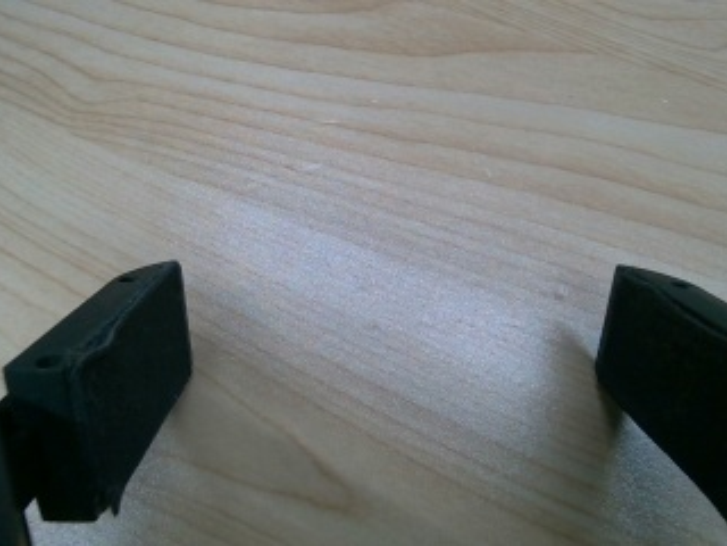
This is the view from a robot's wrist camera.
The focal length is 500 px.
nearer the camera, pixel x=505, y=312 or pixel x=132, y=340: pixel x=132, y=340
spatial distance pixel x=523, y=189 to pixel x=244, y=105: 3.0 in
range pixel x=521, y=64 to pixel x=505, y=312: 3.0 in
